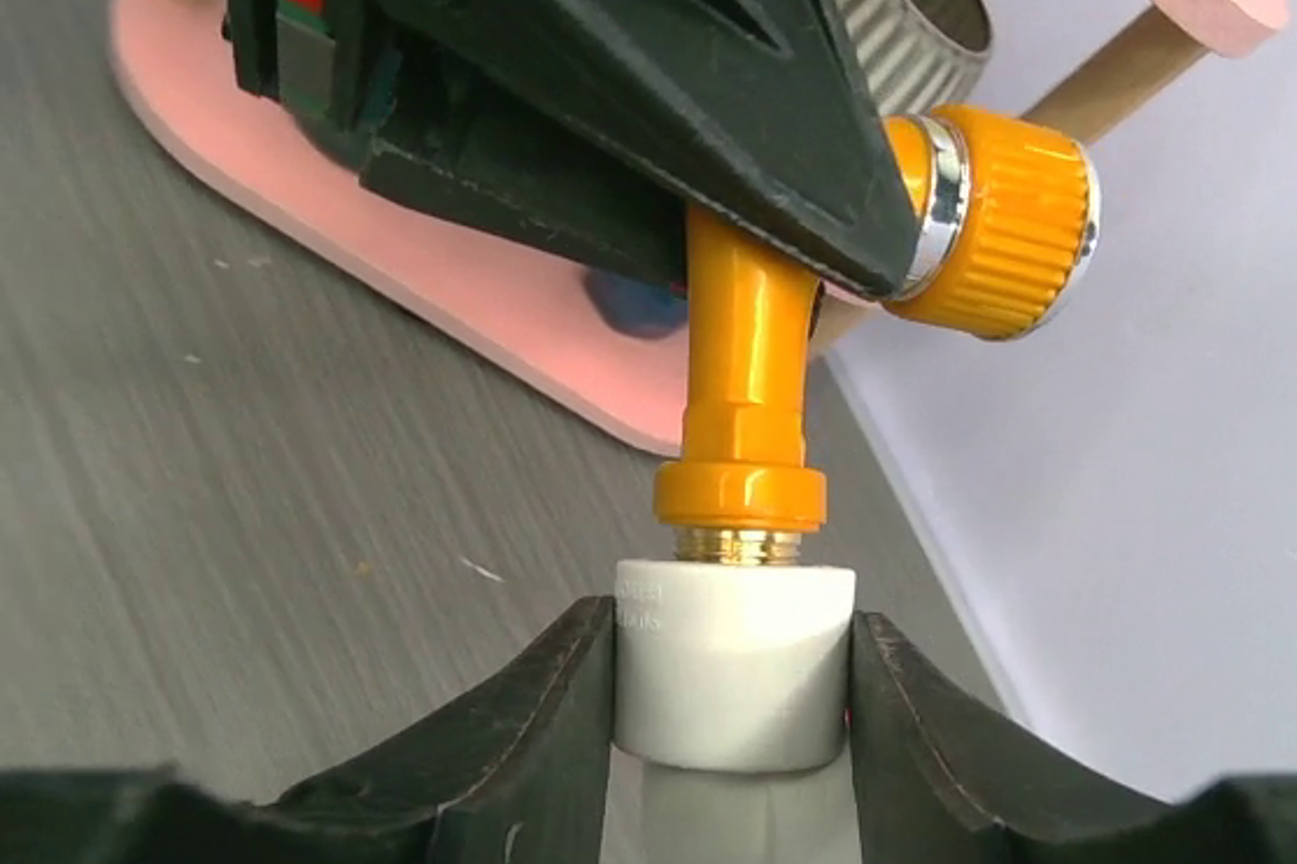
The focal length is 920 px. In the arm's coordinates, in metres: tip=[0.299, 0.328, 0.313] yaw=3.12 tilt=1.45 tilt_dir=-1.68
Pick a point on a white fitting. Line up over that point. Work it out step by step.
White fitting: at (732, 678)
Where the gripper would land: (731, 633)
Offset right in the picture ≈ -0.009 m
Offset up in the picture ≈ -0.013 m
Picture right, in the arm's axes = (cos(yaw), sin(yaw)) = (cos(3.12), sin(3.12)) = (-1.000, 0.022)
Picture up, in the arm's axes = (-sin(yaw), cos(yaw)) = (-0.022, -1.000)
Move = offset right × picture right + offset up × picture up = -0.009 × (-1.000, 0.022) + (-0.013) × (-0.022, -1.000) = (0.009, 0.013) m
New position = tip + move = (0.299, 0.328) + (0.009, 0.013) = (0.308, 0.341) m
Length of the move = √(0.009² + 0.013²) = 0.016 m
Already lined up (within 0.02 m)? 0.016 < 0.02, so yes
